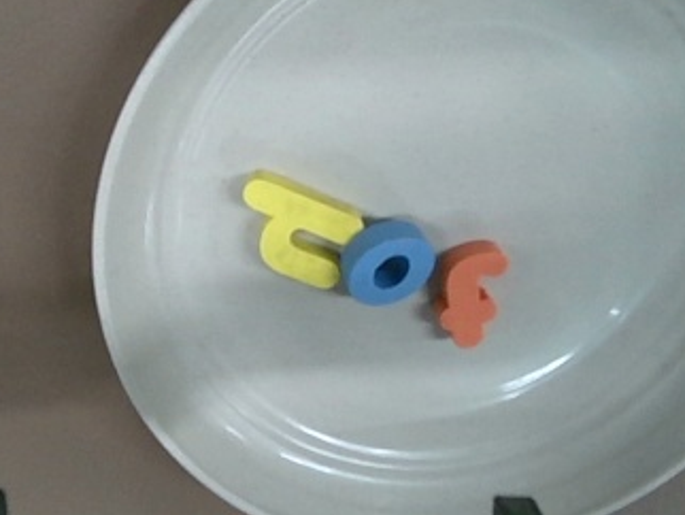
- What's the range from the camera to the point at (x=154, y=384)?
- around 223 mm
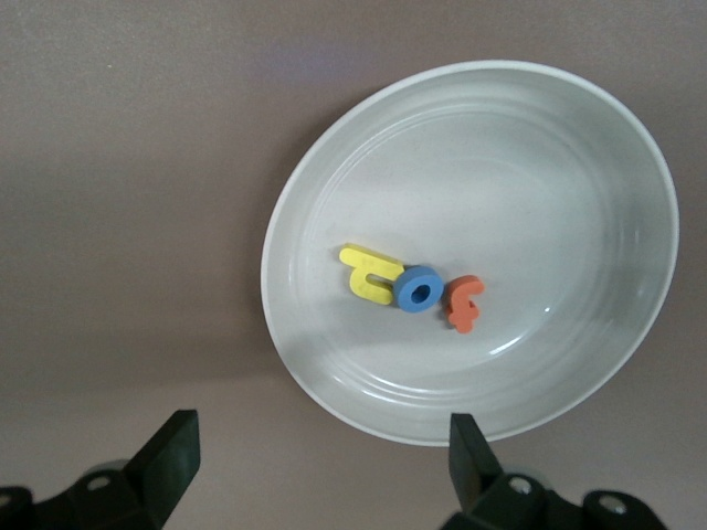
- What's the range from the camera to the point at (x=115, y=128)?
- around 197 mm
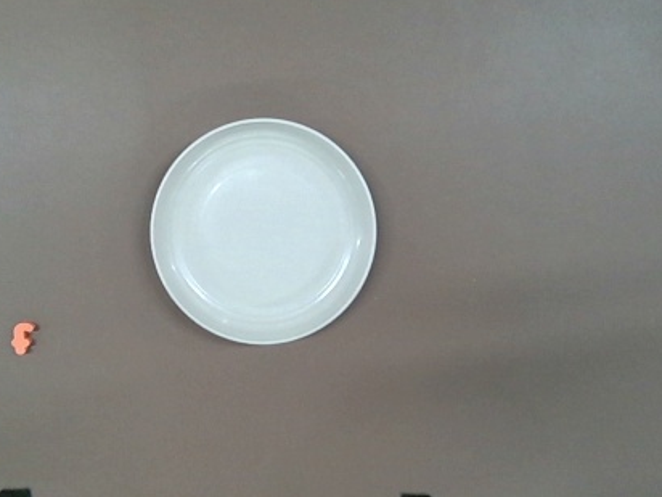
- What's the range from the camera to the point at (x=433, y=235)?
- around 590 mm
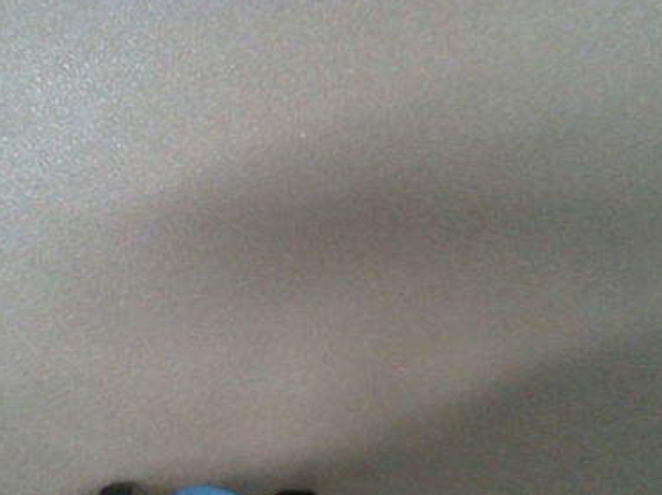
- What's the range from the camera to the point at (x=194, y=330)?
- around 148 mm
